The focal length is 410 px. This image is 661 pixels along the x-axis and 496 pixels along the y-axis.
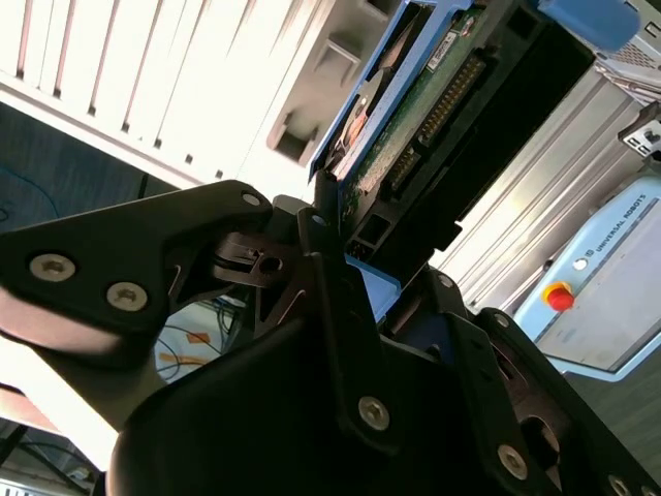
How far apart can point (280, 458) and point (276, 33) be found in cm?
44.0

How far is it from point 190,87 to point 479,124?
41.8 cm

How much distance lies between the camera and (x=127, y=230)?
8.1 centimetres

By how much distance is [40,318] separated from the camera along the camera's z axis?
0.063m

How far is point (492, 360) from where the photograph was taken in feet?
0.318

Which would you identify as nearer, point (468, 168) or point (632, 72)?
point (468, 168)

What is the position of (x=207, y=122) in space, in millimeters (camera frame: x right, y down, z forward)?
(-142, -142, 471)

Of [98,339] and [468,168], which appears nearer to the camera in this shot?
[98,339]

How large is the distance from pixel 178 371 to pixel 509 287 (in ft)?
4.919

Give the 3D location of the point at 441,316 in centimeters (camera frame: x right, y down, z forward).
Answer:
(3.0, 1.9, 11.0)

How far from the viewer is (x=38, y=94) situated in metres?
0.459

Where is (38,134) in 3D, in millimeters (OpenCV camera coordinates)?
(-958, -365, 1331)

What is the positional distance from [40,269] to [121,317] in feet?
0.052

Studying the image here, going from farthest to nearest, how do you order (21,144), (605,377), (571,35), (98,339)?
(21,144)
(605,377)
(571,35)
(98,339)

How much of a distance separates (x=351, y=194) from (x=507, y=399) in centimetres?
8.3

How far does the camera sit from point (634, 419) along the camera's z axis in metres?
1.979

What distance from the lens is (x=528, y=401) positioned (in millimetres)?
106

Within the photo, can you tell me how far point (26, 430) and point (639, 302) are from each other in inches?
45.13

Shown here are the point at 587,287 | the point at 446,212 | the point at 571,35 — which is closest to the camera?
the point at 571,35

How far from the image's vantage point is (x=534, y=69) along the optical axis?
10.2cm

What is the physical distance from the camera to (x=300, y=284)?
0.099m

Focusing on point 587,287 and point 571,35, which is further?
point 587,287

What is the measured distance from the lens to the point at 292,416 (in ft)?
0.220
